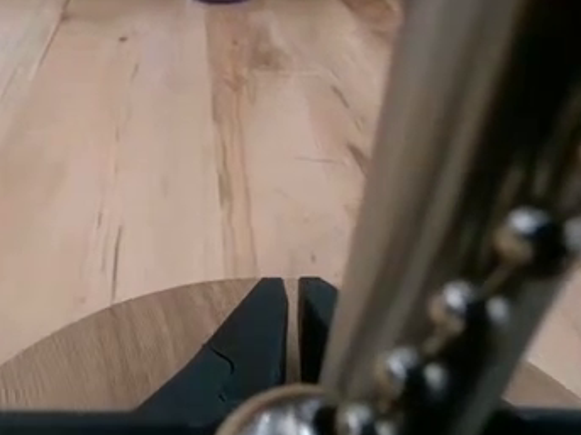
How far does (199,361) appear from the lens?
0.071 meters

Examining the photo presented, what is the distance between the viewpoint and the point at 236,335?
0.079 meters

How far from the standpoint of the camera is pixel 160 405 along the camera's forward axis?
0.060 m

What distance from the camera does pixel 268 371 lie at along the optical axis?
2.72 inches
